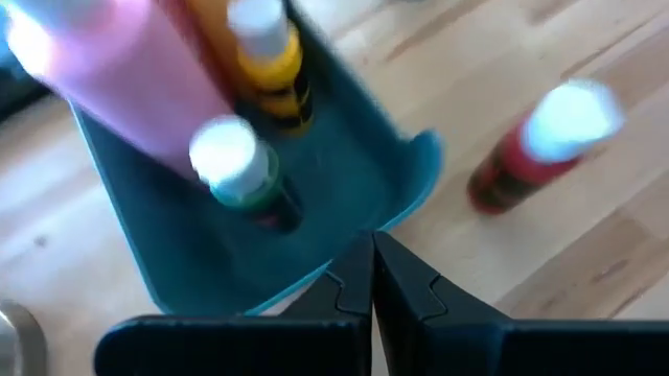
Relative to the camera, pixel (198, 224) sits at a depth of 8.7in.
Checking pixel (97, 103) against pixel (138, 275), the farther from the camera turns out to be pixel (138, 275).
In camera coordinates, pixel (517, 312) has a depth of 8.0in.
